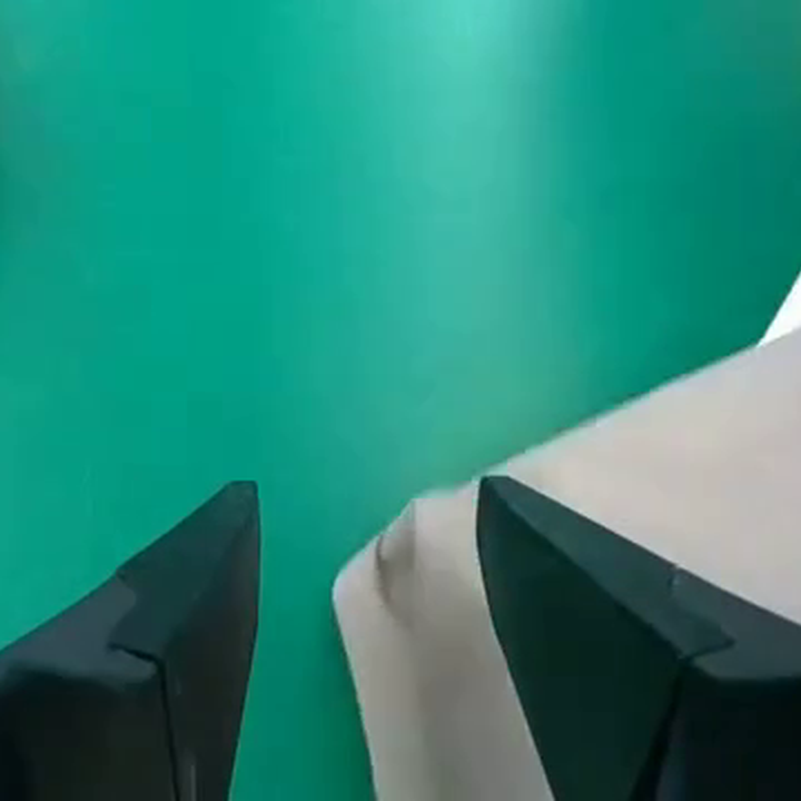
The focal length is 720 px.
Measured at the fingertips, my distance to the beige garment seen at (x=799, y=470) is 10.7 cm.
